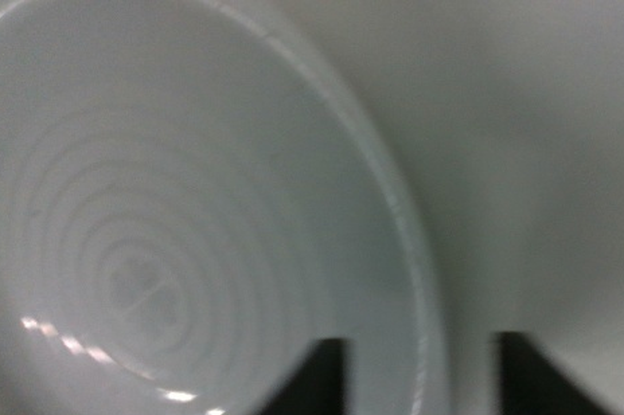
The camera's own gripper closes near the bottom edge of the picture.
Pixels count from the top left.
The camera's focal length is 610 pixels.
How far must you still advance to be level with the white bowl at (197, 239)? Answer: 3.7cm from the fingertips.
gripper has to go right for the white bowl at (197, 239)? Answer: nope
